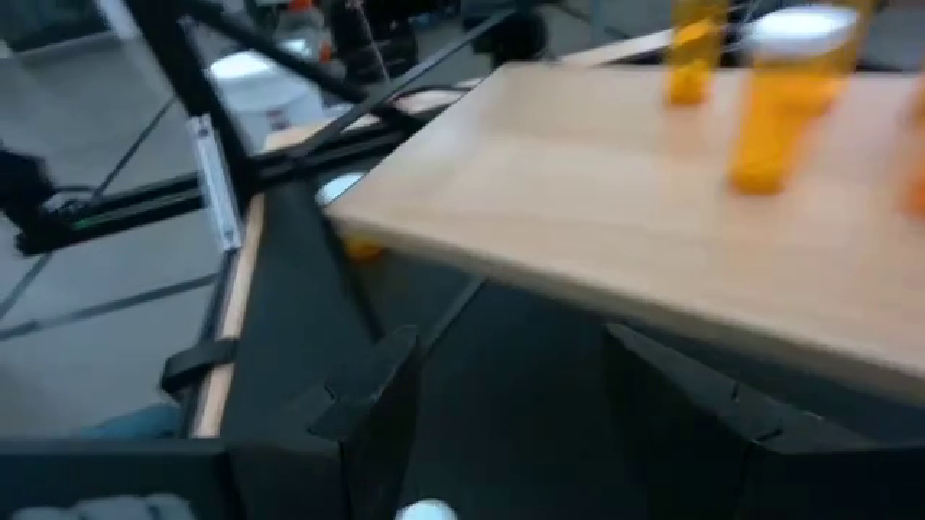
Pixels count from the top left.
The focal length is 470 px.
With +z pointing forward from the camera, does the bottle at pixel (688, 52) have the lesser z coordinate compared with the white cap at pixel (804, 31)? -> no
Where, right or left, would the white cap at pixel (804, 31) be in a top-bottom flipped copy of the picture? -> right
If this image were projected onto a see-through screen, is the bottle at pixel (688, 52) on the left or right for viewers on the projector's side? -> right
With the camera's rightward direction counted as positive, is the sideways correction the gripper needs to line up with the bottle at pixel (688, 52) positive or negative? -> positive
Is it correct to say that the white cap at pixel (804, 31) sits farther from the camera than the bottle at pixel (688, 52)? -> no
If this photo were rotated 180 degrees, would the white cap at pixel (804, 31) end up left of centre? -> yes
